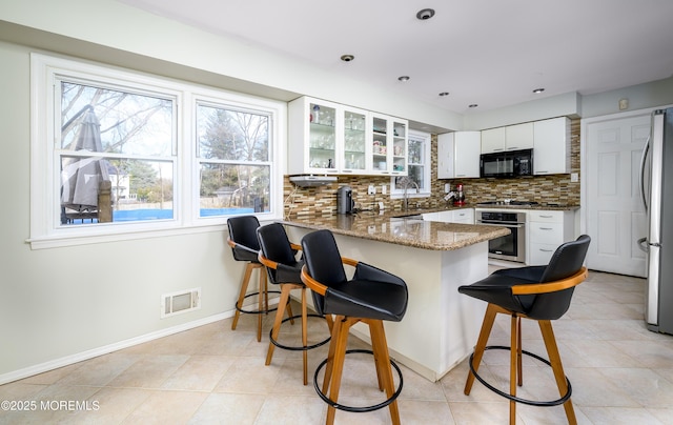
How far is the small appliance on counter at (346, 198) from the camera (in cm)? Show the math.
Opposite edges: (345, 185), (345, 214)
True size ≈ 34.6 cm
Size in the image = 214 − 185 = 29 px
Focal length ≈ 300 px
Distance from the camera = focal length × true size ÷ size in the image = 300 × 34.6 ÷ 29 = 357.9 cm
